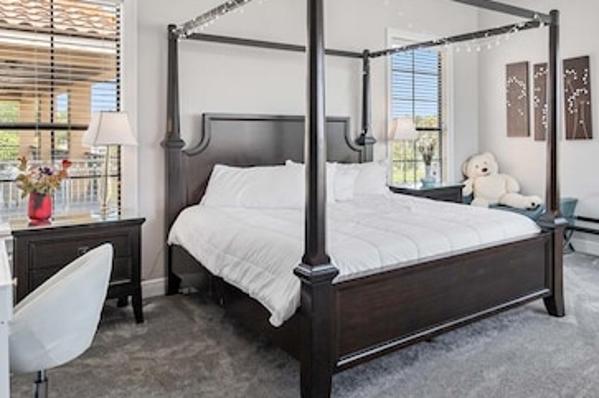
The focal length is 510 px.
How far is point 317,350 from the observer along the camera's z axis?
7.76 ft

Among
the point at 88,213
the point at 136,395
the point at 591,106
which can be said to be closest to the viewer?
the point at 136,395

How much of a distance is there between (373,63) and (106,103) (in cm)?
261

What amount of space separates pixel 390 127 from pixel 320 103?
308cm

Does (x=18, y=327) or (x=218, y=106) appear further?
(x=218, y=106)

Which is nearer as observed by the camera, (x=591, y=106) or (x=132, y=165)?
(x=132, y=165)

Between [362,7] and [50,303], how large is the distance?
13.5 ft

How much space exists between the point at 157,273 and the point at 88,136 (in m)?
1.28

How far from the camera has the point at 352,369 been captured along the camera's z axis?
2684 millimetres

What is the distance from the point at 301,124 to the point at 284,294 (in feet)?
8.30

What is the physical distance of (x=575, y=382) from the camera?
254 centimetres

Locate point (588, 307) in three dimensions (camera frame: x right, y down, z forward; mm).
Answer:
(2135, 808, 3534)

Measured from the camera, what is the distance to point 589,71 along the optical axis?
4.91m

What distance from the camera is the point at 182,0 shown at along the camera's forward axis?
13.9 ft

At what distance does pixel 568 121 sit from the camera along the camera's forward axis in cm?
517

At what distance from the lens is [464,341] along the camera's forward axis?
3130mm

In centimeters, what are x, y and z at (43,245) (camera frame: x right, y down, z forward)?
(-153, 26, 343)

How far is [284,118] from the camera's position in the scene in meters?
4.66

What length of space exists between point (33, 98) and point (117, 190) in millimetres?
859

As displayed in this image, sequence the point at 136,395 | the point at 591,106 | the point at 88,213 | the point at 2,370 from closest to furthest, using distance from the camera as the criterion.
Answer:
the point at 2,370 → the point at 136,395 → the point at 88,213 → the point at 591,106

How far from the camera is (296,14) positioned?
4712 millimetres

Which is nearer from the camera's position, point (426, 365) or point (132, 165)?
point (426, 365)

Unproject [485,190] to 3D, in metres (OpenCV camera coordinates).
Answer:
(2.19, -0.10, 5.68)
